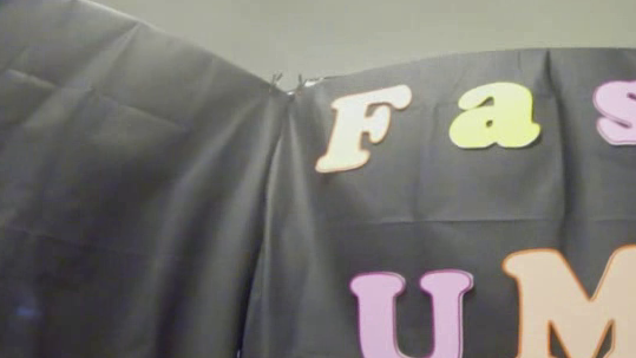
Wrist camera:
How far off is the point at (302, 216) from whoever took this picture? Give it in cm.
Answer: 114.8 cm, roughly.
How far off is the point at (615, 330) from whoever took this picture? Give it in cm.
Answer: 53.4 cm, roughly.
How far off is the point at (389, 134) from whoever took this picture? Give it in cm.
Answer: 110.4 cm, roughly.
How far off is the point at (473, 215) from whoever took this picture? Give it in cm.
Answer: 83.3 cm, roughly.
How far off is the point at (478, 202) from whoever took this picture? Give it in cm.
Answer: 84.0 cm, roughly.
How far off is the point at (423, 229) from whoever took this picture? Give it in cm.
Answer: 89.8 cm, roughly.
